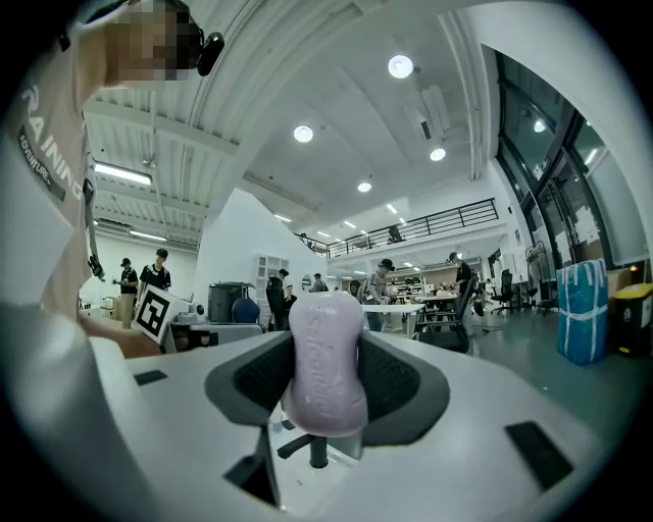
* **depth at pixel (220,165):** 5.7 ft
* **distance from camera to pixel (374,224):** 28.2 ft
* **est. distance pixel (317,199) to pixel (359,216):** 7.8 ft
